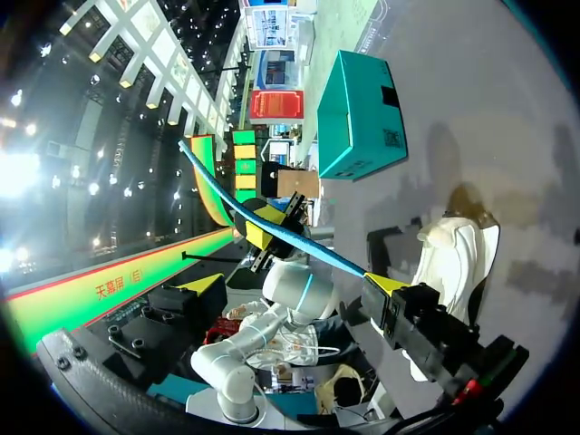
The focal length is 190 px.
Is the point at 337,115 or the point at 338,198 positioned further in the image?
the point at 338,198

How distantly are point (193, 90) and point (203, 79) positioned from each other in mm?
804

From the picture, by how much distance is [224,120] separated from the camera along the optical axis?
25.365 ft

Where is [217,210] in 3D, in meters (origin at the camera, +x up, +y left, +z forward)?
(-0.090, 3.216, 7.682)

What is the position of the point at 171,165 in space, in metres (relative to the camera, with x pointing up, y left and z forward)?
(1.575, 4.467, 5.872)

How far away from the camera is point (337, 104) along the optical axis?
2.132 ft

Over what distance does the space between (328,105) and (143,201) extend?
21.025ft

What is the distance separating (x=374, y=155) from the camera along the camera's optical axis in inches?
15.36

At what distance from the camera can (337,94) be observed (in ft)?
1.912

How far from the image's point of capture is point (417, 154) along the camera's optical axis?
0.333 m

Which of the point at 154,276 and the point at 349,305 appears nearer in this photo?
the point at 349,305

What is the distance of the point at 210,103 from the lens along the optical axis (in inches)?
276.99

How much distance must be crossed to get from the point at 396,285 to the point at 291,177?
5185 millimetres

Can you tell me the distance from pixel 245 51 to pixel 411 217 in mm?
10222

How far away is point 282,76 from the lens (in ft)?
21.230

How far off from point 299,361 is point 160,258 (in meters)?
6.127

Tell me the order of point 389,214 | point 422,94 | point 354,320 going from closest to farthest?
point 422,94, point 389,214, point 354,320

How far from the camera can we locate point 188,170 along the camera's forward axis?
6709 mm

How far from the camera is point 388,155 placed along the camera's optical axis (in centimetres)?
38.2

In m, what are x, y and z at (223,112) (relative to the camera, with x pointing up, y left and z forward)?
(4.401, 3.252, 7.637)

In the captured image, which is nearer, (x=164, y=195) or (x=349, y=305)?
(x=349, y=305)

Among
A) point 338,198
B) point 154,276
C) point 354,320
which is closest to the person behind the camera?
point 354,320

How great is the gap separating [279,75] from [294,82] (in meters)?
0.703
